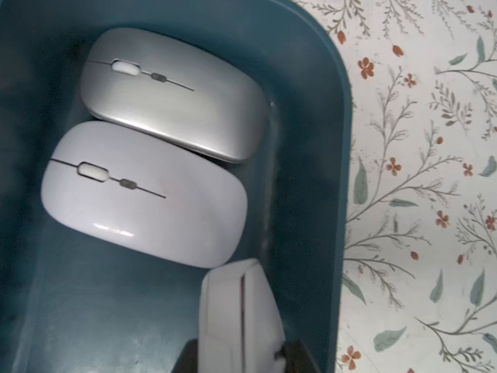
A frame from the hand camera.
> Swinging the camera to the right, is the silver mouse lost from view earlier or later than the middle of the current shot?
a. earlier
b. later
a
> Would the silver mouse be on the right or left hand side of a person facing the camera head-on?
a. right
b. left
a
